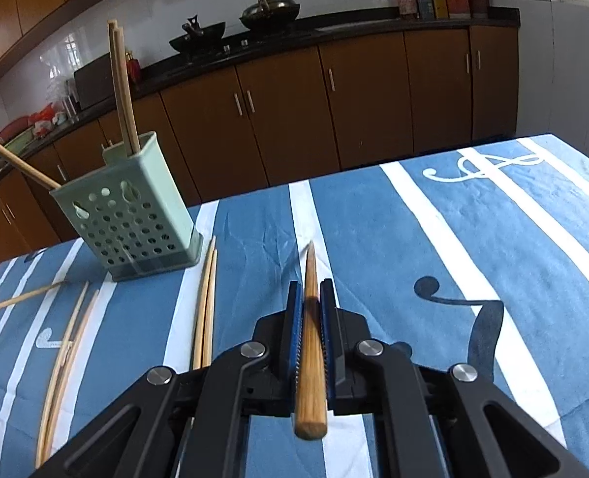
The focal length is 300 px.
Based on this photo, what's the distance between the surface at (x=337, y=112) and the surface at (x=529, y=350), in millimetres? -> Around 1360 mm.
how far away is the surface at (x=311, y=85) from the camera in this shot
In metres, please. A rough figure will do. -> Estimated at 1.25 m.
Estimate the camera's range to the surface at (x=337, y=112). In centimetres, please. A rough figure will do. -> Close to 134 cm.
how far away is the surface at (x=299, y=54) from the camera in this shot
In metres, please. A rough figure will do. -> Roughly 1.15 m.
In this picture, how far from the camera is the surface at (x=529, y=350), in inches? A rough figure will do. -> Maybe 6 in.
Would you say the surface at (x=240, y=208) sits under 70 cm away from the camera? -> yes
